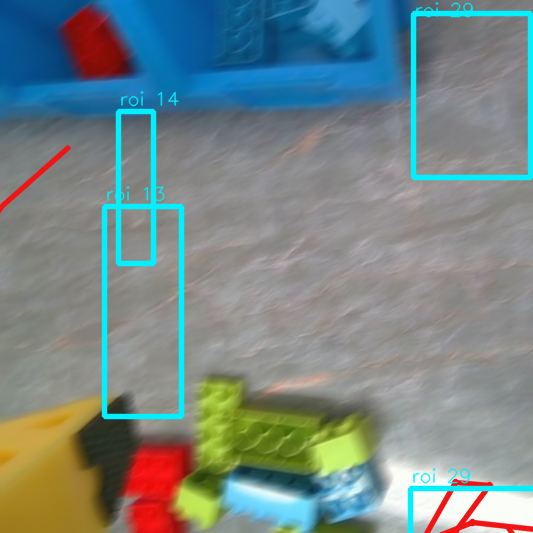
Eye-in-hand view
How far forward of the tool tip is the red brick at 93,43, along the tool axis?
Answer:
34cm.
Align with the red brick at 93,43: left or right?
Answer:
Left.
